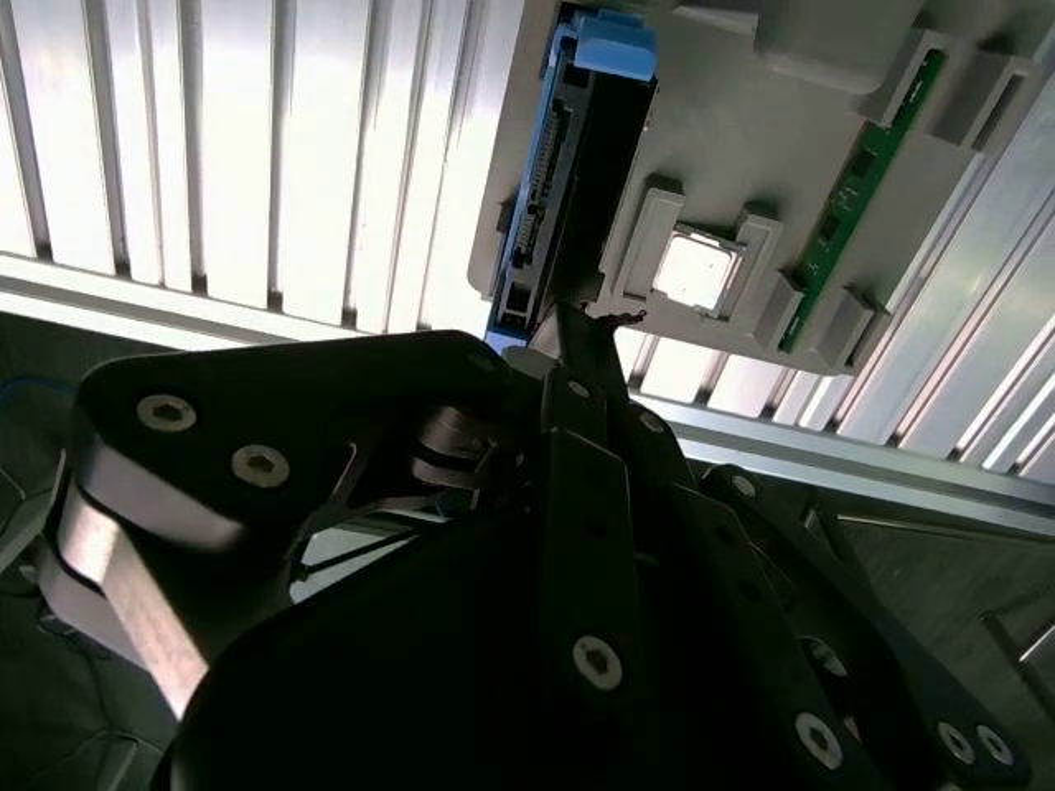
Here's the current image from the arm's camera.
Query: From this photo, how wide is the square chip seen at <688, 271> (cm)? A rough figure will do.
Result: Roughly 3 cm
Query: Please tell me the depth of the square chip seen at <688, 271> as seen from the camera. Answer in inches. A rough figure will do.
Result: Roughly 12 in
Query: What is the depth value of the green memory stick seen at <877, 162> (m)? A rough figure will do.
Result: Roughly 0.27 m
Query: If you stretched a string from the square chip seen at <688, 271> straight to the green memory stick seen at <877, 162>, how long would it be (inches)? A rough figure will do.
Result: Roughly 3 in
